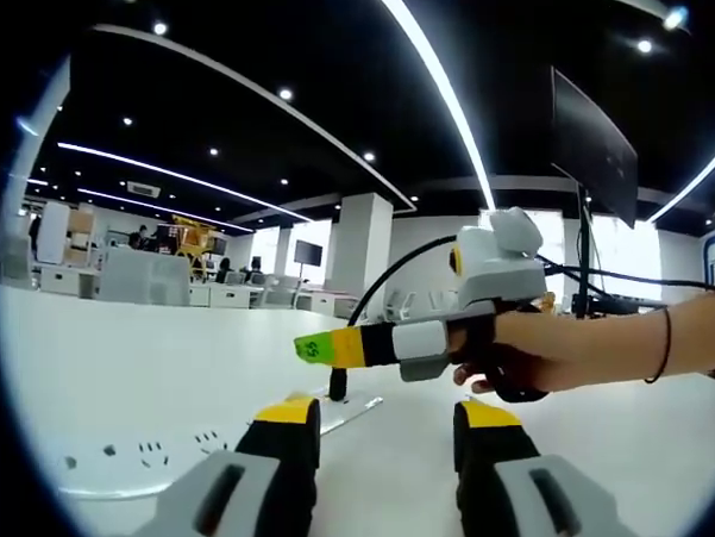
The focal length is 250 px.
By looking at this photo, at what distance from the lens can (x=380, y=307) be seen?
436.1cm

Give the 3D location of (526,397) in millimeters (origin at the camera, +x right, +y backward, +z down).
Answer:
(131, -144, 101)

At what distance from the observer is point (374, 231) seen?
4390 mm

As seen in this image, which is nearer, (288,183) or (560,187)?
(560,187)

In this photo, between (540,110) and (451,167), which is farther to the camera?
(451,167)

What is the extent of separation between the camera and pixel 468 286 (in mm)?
168

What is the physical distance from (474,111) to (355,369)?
2924 millimetres

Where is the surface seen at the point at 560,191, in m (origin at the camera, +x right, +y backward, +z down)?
(3.106, -2.799, -1.265)

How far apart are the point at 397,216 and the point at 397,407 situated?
18.703 ft

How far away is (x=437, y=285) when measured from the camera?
191.96 inches

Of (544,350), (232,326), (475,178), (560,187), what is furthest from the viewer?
(475,178)

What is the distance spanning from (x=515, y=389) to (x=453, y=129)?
3.24m

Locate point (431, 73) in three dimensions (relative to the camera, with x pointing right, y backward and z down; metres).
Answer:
(0.527, -1.463, -1.548)

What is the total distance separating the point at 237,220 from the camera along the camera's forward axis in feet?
20.52

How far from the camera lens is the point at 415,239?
533.4 cm

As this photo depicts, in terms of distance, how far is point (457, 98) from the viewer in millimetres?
1706

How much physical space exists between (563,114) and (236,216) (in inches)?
282.06

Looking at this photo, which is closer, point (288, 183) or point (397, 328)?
point (397, 328)

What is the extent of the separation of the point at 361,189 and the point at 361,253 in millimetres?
1319

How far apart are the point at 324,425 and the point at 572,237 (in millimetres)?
5051

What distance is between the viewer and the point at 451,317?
0.504ft

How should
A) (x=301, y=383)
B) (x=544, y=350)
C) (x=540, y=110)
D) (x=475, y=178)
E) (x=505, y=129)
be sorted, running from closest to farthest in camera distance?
(x=544, y=350) → (x=301, y=383) → (x=540, y=110) → (x=505, y=129) → (x=475, y=178)

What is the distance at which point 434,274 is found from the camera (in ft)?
16.22
